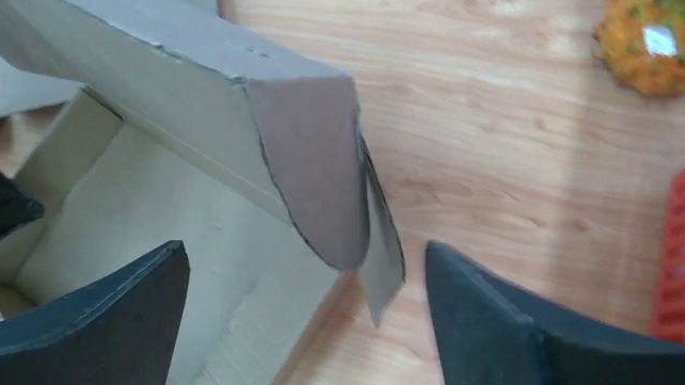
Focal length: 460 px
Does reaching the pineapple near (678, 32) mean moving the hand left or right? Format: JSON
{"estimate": "right"}
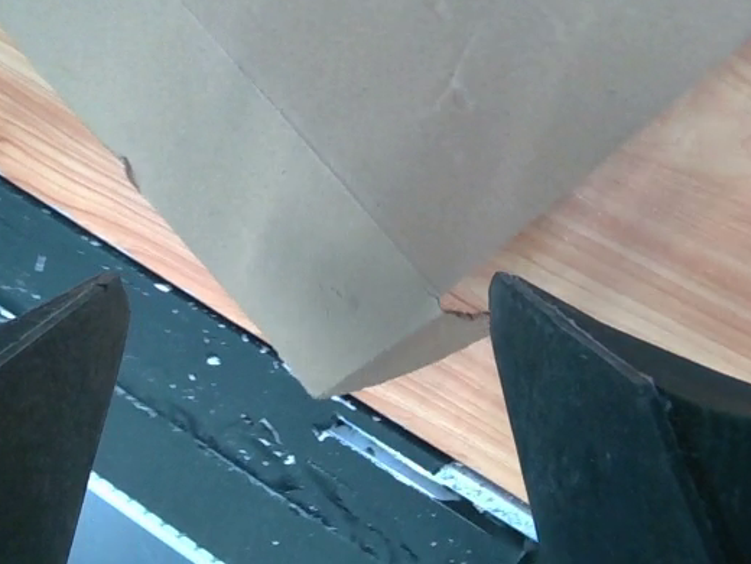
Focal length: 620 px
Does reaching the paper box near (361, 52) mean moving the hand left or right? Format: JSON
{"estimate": "right"}
